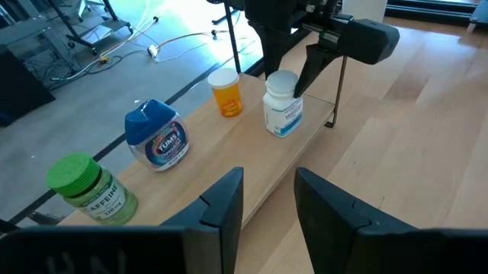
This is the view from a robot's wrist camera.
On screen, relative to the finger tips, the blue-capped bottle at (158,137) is higher.
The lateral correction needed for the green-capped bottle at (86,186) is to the left.
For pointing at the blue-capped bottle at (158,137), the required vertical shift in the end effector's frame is down.
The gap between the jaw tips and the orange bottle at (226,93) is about 26 cm.
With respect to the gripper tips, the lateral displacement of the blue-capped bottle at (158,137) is 11 cm to the left.
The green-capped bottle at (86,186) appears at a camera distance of 23 cm.
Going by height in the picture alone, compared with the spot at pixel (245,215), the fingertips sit higher.
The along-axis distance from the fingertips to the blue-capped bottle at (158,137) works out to 17 cm.
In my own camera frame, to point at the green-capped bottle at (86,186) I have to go down.
